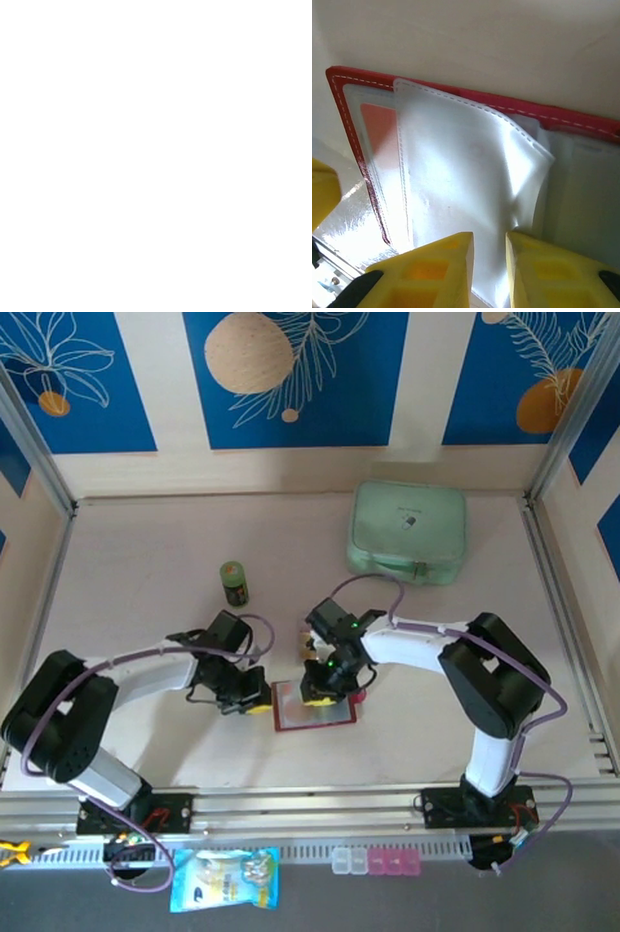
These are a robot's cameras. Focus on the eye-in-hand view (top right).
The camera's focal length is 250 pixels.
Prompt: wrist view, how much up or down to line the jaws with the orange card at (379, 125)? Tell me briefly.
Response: A correction of 3.8 cm up.

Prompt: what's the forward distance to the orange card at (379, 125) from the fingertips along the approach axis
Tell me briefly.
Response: 2.4 cm more.

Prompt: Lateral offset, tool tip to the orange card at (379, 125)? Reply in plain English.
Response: Roughly 4.4 cm to the left for the orange card at (379, 125).

